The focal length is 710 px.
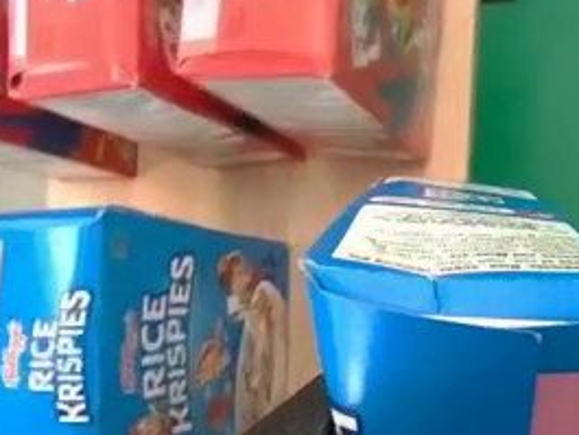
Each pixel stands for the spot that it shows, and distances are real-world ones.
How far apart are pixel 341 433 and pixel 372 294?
1.7cm

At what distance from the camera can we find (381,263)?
0.285ft

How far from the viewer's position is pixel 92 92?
20.1cm

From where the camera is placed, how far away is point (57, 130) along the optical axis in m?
0.287

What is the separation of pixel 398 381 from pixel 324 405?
14 millimetres

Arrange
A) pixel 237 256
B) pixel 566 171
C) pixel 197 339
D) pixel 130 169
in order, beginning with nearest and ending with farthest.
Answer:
pixel 197 339 < pixel 237 256 < pixel 130 169 < pixel 566 171

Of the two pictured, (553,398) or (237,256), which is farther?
(237,256)

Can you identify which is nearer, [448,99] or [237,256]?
[237,256]

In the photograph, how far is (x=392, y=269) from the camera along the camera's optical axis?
0.276 feet

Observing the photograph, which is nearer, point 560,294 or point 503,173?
point 560,294

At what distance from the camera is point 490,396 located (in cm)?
7.8

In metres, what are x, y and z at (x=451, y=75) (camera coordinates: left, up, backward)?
(-0.065, 0.057, -0.283)

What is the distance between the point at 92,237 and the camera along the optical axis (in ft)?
0.627

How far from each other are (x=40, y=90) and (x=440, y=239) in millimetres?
144

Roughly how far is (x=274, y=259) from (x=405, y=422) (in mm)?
207

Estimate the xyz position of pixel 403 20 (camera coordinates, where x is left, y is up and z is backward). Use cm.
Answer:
(-3.7, 6.2, -22.9)

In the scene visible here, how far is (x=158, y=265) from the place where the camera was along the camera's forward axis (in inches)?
8.42

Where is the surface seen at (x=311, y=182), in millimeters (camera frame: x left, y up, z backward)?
(-10, 14, -300)

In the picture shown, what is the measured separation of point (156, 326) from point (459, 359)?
0.147 m

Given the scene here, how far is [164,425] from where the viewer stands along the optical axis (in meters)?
0.212

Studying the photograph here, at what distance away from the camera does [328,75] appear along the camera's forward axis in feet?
0.580

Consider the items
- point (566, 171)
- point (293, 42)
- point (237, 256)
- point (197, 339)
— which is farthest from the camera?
point (566, 171)

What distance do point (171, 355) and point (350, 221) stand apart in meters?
0.129
